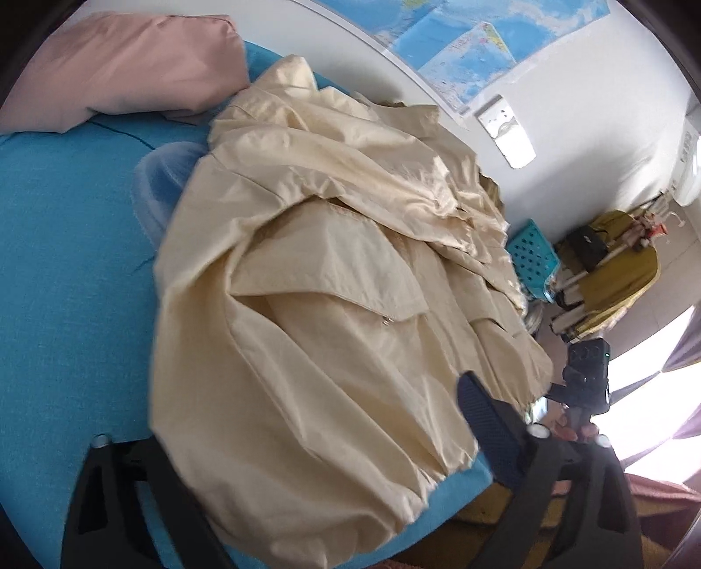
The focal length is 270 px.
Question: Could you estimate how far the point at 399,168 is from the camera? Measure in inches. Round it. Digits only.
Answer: 8

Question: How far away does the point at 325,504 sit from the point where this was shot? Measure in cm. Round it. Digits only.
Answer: 7

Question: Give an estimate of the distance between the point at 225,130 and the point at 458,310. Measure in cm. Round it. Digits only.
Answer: 25

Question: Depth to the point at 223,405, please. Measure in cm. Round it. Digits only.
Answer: 8

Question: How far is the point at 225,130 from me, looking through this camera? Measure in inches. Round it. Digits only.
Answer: 6

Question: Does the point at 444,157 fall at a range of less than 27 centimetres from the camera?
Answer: No

